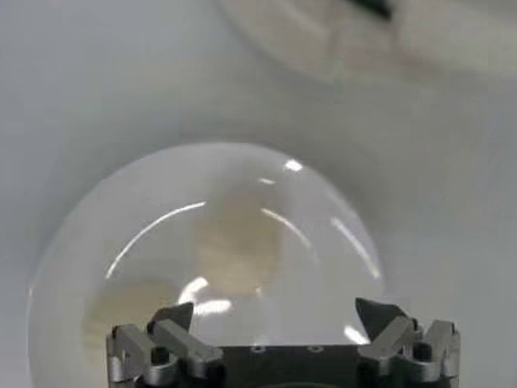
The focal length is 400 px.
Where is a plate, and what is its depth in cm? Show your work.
Position in the image: (216, 226)
Endpoints: (28, 332), (355, 212)
Apparent span = √((355 - 28)² + (332 - 212)²) = 348 px
Physical span ≈ 29.2 cm
Distance from the camera = focal length · physical span / apparent span = 400 · 29.2 / 348 = 33.6 cm
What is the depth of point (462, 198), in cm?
42.9
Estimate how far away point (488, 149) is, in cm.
43.4
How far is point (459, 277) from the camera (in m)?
0.43
